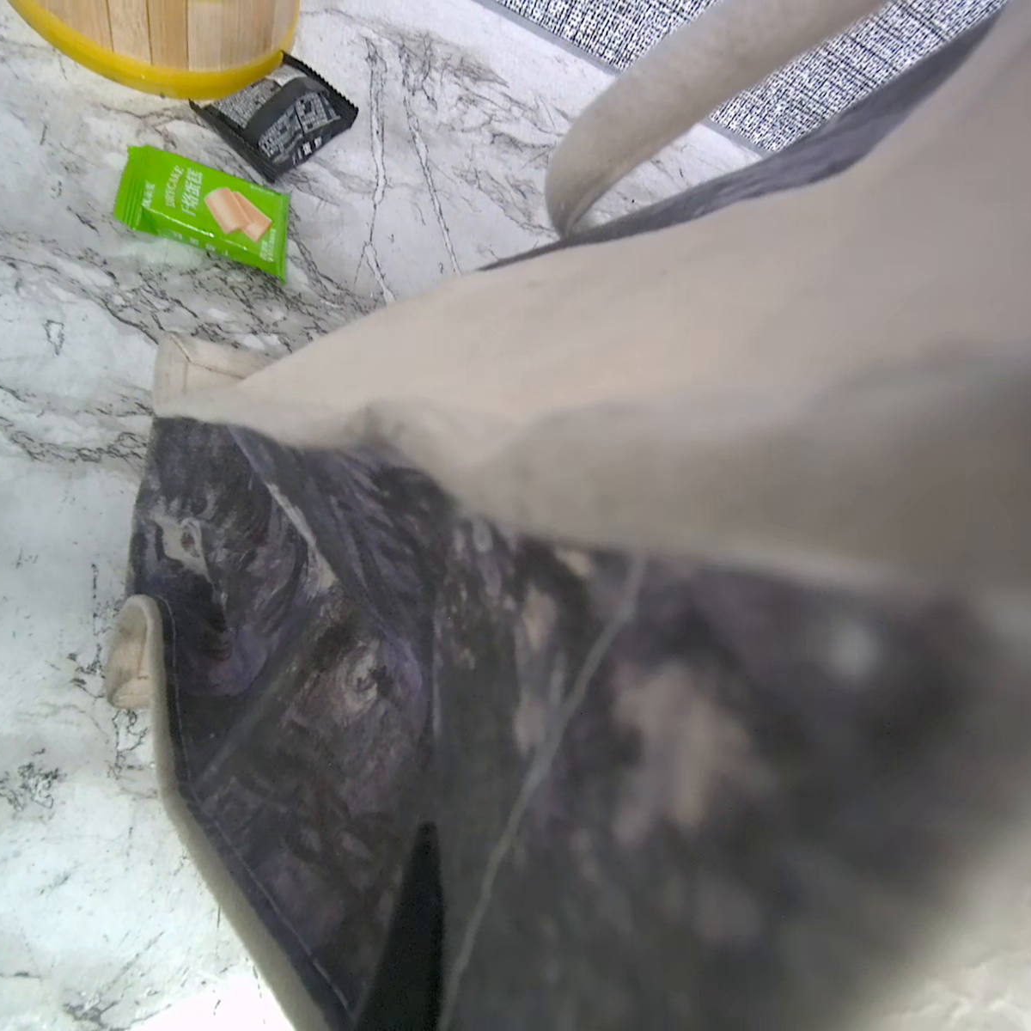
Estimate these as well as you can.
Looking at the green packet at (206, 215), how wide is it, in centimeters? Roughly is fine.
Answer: 4 cm
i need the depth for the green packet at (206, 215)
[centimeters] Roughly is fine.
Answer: 29 cm
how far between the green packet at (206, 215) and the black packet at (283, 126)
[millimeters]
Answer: 69 mm
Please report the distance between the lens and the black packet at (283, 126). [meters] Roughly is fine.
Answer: 0.31 m
